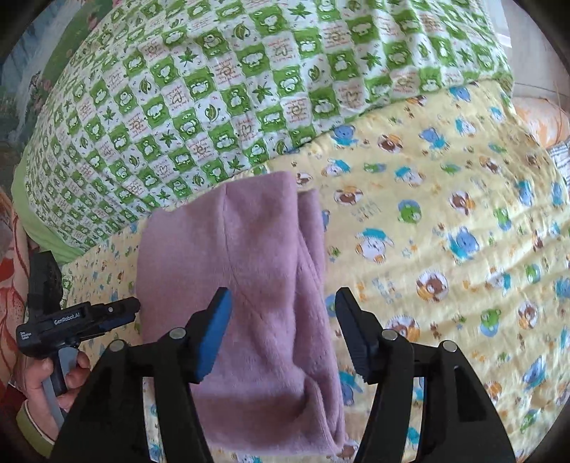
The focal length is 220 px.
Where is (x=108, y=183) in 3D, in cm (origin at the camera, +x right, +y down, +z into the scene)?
(-33.0, -9.7, 30.9)

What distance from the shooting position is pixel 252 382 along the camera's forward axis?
0.430 ft

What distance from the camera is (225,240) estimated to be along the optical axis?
0.644ft

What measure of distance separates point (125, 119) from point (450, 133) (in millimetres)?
459

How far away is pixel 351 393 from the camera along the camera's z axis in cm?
13.7

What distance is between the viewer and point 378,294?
17.2 centimetres

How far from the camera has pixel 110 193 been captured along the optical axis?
0.32 m

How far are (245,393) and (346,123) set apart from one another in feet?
1.02

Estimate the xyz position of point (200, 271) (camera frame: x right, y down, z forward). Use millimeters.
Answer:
(-77, 34, 192)

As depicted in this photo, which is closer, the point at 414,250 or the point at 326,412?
the point at 326,412

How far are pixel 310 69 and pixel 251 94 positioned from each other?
0.09 meters

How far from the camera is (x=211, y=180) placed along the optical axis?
0.34 m

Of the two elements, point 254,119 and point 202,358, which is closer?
point 202,358

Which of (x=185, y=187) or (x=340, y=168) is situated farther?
(x=185, y=187)

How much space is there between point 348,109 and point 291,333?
10.04 inches

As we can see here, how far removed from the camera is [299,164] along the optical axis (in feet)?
0.91

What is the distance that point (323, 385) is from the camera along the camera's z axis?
126mm
